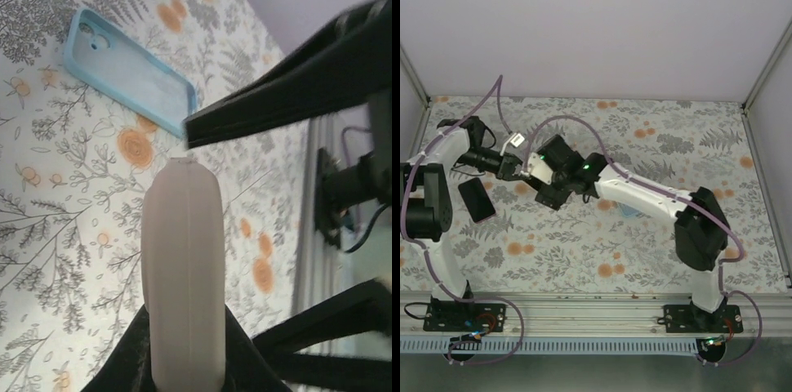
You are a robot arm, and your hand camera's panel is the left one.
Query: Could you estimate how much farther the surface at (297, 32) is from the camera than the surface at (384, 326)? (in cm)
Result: Estimated 58.0 centimetres.
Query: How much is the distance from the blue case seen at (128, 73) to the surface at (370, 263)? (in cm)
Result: About 57.0 centimetres.
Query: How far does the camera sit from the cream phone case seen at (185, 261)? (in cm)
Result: The camera is 5.5 centimetres from the cream phone case seen at (185, 261).
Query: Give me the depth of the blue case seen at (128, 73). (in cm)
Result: The blue case seen at (128, 73) sits about 33.6 centimetres away.
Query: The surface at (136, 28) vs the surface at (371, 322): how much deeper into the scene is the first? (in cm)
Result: Close to 22.0 centimetres.
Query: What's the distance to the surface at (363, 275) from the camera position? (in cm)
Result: Depth: 62.4 centimetres.
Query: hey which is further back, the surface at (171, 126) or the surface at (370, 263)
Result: The surface at (370, 263).
